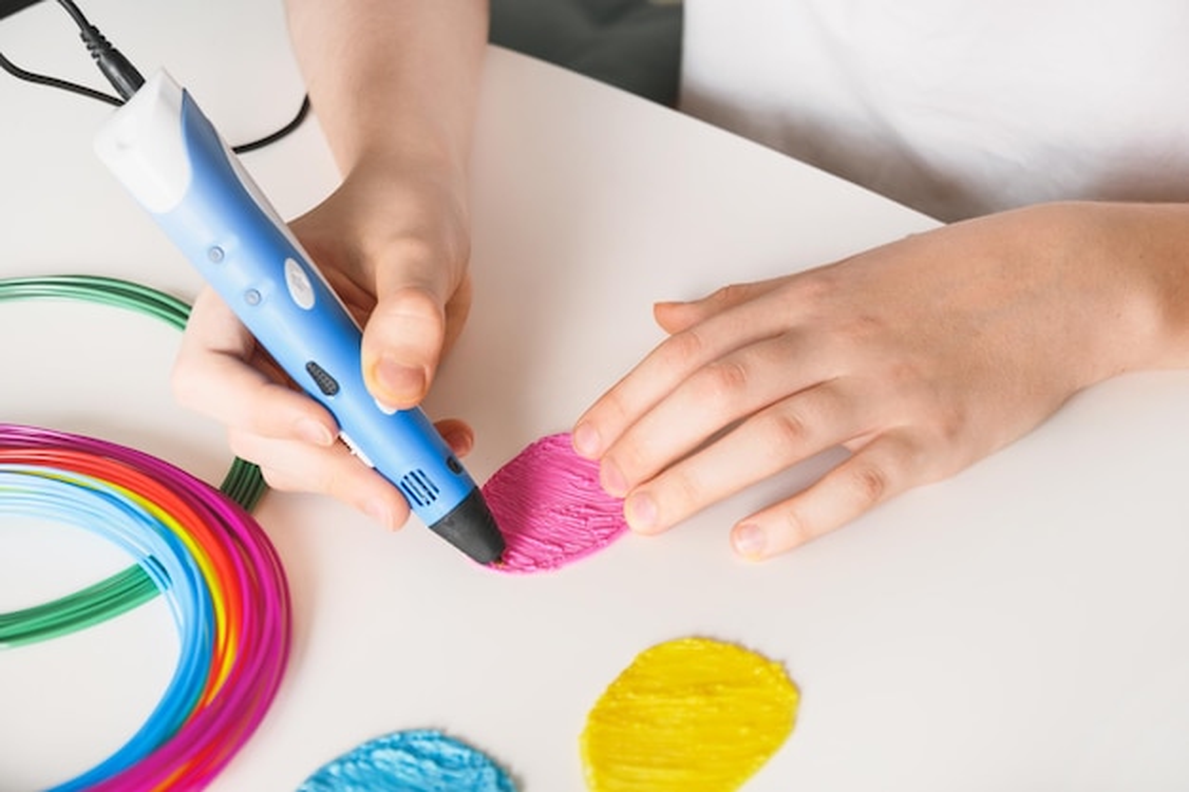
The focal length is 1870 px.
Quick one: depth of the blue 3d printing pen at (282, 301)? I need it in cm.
Depth: 52.9 cm.

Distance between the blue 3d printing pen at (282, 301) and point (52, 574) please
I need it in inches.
My estimate is 4.8 in.

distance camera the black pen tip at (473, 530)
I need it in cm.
55.9 cm or so.

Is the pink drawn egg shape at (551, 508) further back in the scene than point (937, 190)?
no

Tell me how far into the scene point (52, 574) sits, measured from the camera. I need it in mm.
About 575 mm.

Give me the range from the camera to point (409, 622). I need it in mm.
Point (409, 622) sits about 556 mm away.

